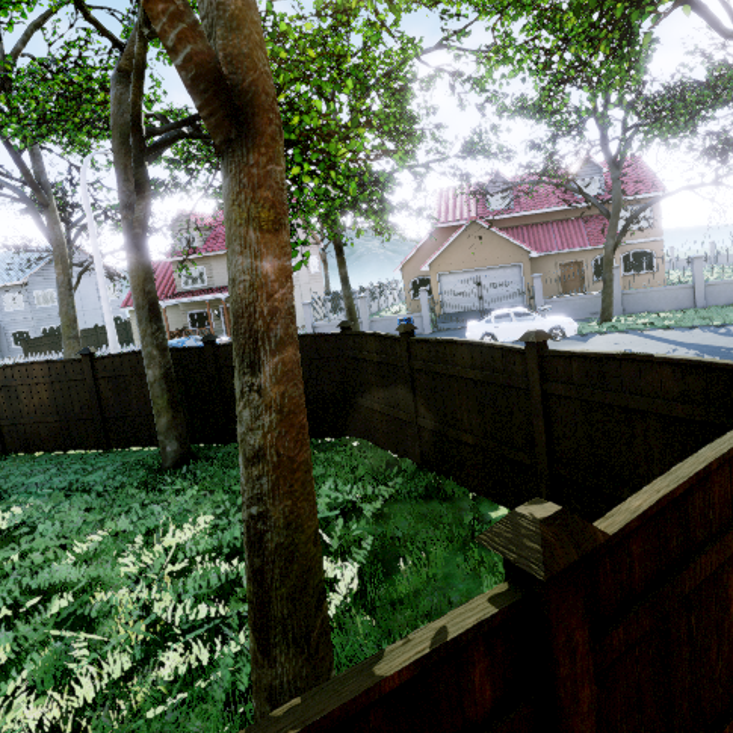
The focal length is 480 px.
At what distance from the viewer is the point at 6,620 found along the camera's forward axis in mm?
6403

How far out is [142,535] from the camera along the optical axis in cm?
766

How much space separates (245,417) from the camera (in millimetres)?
3289

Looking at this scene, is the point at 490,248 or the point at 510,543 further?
the point at 490,248

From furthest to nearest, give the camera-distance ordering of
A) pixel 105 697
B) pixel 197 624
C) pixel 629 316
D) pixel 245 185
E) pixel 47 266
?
1. pixel 47 266
2. pixel 629 316
3. pixel 197 624
4. pixel 105 697
5. pixel 245 185

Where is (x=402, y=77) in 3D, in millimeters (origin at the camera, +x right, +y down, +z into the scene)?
(1784, -13927, 22046)

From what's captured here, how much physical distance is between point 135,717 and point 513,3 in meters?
7.66

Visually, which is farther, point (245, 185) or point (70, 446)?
point (70, 446)

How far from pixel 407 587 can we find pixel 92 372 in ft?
32.7

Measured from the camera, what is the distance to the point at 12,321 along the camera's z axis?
133 feet

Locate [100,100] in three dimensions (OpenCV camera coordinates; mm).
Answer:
(-6789, -6850, 12159)

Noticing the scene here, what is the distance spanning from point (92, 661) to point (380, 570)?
10.4 ft

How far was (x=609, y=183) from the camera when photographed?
3192cm

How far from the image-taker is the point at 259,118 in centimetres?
308

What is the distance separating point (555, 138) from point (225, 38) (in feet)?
90.1

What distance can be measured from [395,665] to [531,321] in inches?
770

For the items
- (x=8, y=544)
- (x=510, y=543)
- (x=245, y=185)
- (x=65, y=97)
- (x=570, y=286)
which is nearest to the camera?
(x=510, y=543)

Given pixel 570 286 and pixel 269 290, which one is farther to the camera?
pixel 570 286

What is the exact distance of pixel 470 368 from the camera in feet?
22.9

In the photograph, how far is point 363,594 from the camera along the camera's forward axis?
19.3 ft

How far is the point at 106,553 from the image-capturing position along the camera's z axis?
7.39 m

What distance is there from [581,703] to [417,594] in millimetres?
4276

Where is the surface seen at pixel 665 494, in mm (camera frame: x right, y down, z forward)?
(1346, 568, 2165)
